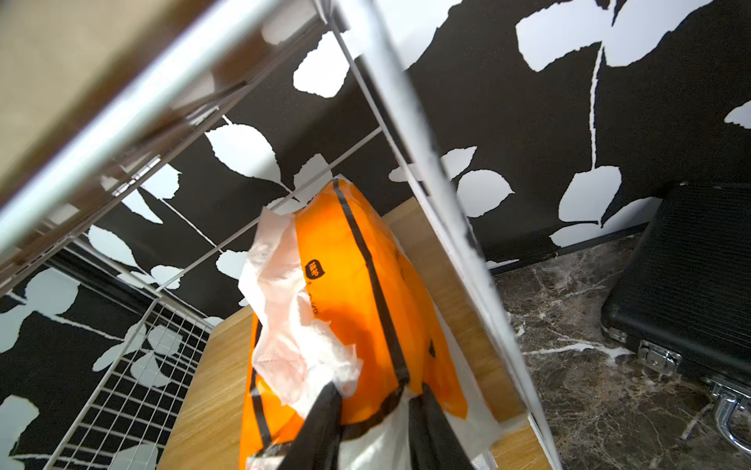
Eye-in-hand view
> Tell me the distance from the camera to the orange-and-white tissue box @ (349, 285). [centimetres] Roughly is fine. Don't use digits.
eleven centimetres
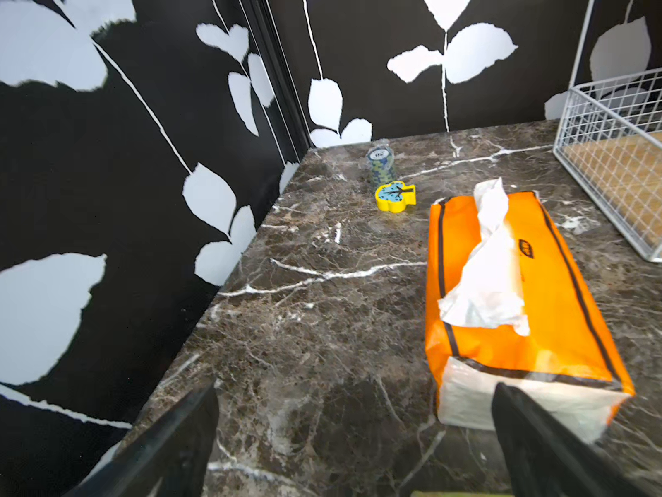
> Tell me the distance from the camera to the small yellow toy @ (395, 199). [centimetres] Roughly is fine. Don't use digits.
thirty-seven centimetres
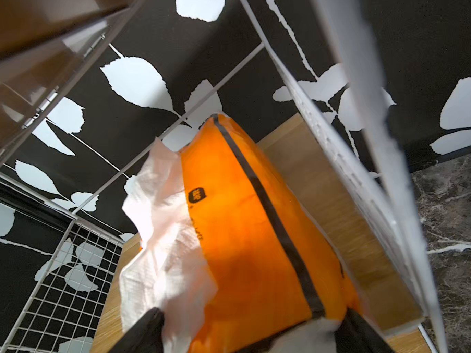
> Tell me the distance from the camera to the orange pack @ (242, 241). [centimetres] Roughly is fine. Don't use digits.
ten centimetres
